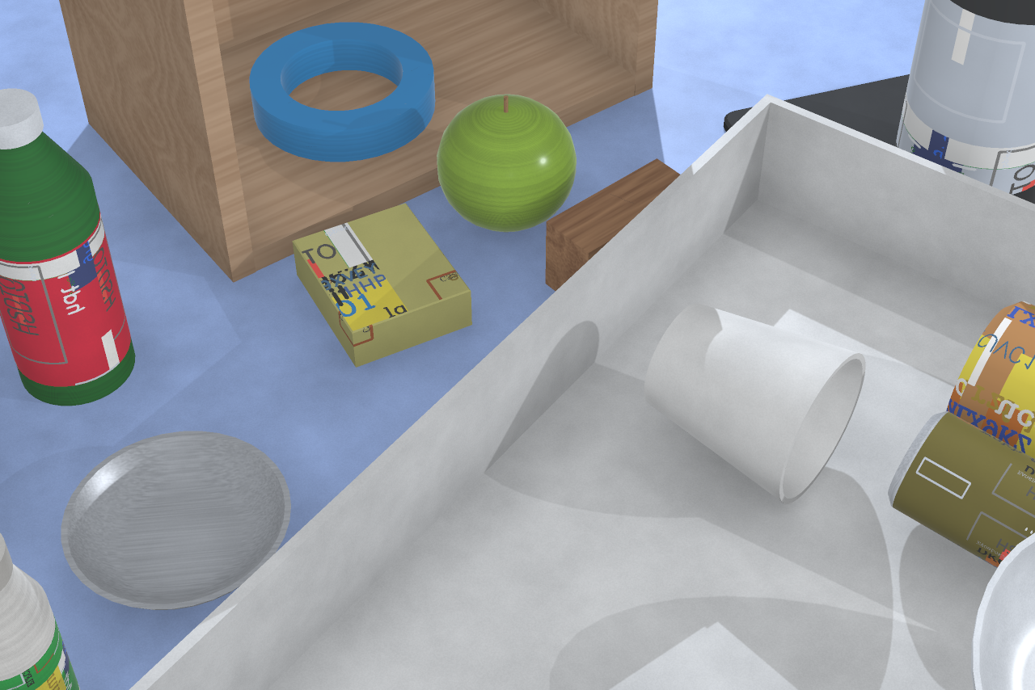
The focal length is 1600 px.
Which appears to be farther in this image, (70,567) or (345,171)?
(345,171)

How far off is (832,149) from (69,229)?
16.49 inches

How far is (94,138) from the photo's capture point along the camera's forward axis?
1.010 metres

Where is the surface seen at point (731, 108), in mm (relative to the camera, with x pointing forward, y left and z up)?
(1030, -138, 153)

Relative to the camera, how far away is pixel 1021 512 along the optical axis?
0.722m

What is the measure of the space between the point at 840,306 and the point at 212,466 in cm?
35.7

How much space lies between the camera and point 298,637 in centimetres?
72.3

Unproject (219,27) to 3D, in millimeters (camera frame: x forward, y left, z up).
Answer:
(1039, 194, 207)

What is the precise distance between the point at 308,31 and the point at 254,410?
0.296 metres

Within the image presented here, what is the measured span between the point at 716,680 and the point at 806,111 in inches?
13.57

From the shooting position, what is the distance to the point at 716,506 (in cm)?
79.4

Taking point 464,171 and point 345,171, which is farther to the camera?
point 345,171

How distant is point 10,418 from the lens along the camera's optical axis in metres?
0.841

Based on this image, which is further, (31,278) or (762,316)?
(762,316)

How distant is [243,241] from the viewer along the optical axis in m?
0.901

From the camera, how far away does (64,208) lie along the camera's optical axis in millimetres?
768

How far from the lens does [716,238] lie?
3.061ft
